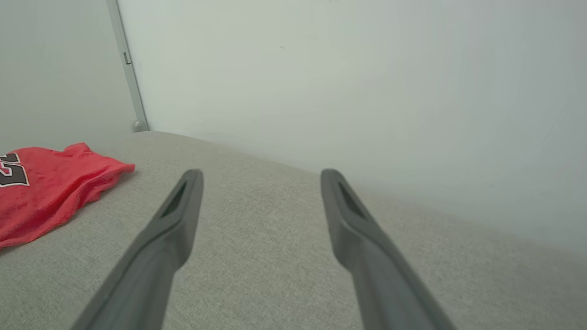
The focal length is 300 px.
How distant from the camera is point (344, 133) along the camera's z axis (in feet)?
2.081

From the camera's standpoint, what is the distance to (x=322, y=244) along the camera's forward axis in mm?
338

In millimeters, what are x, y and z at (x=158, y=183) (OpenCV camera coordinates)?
(-205, 28, 434)

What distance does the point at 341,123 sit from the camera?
62.9 cm

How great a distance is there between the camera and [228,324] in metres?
0.250

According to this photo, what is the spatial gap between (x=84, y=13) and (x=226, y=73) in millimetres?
426

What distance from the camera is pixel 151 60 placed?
2.744 feet

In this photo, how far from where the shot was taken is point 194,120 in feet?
2.818

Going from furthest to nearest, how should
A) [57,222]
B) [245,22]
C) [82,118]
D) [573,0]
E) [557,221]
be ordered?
[82,118] > [245,22] > [557,221] > [573,0] > [57,222]

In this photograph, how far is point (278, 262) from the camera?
0.311 metres

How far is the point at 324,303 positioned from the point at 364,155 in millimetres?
404

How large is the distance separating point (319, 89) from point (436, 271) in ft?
1.345

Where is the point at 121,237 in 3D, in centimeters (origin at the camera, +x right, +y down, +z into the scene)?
(-20.1, 8.6, 32.9)

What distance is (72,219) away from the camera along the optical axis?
1.161 ft

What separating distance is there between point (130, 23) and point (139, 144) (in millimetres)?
477

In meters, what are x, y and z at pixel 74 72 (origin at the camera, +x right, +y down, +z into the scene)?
(-0.594, -0.252, 0.734)

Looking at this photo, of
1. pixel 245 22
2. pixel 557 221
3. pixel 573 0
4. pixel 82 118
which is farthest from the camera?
pixel 82 118

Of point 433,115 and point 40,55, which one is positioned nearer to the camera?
point 433,115

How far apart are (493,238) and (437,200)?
0.223 meters

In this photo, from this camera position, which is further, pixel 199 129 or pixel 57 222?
pixel 199 129

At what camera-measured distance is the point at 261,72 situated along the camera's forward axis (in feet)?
2.198

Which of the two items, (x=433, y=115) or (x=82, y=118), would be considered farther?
(x=82, y=118)

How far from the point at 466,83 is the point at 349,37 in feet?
0.680
